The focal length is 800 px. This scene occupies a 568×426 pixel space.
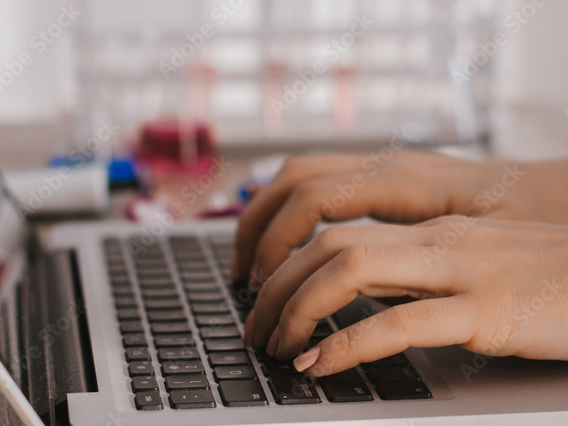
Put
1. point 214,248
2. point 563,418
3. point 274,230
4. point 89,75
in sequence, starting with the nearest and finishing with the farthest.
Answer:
point 563,418 → point 274,230 → point 214,248 → point 89,75

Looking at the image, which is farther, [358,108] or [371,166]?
[358,108]

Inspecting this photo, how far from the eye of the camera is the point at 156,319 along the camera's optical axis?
484 millimetres

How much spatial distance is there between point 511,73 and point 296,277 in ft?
6.04

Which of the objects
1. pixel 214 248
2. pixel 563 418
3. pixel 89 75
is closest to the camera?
pixel 563 418

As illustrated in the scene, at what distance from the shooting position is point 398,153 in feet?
2.18

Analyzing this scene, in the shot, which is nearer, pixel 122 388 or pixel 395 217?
pixel 122 388

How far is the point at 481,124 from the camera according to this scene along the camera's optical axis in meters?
1.04

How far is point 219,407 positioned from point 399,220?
277 mm

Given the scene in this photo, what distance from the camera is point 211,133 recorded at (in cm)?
95

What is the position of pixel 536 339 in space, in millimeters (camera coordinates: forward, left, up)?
(404, -126, -63)

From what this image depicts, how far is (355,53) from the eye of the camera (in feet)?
3.35

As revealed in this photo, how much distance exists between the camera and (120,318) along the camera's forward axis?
1.58ft

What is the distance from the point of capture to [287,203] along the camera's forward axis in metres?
0.57

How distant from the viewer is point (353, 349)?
0.39 meters

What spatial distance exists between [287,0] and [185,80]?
0.17 metres

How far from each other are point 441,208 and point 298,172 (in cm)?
11

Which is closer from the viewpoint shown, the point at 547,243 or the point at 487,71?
the point at 547,243

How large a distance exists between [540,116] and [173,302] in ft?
3.33

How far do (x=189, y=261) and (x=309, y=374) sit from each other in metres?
0.24

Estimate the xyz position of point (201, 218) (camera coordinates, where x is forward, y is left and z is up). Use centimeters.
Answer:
(78, 8, -1)

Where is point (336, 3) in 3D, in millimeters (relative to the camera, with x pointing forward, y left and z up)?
(1004, -66, 263)

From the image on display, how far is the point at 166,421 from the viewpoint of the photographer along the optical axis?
0.35 metres
